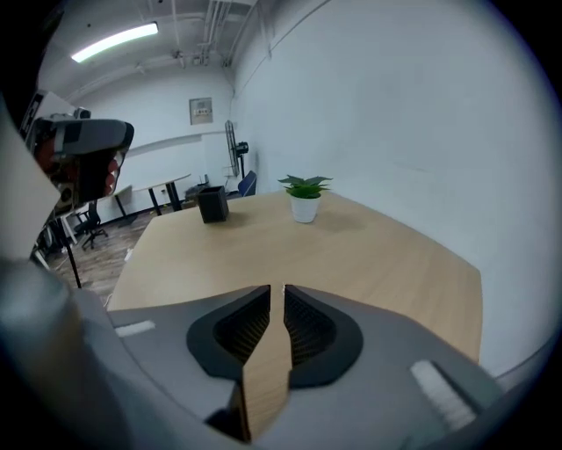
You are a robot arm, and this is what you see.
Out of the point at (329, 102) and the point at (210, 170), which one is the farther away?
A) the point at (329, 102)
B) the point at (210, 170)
B)
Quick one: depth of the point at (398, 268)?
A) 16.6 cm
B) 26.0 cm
B)
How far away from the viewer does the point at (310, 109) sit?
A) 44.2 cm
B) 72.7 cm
B)
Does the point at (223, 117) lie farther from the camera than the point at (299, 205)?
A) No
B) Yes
B)
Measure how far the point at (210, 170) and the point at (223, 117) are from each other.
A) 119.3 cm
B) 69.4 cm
A)
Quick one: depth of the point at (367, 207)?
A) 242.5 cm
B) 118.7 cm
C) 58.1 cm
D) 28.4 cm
C)
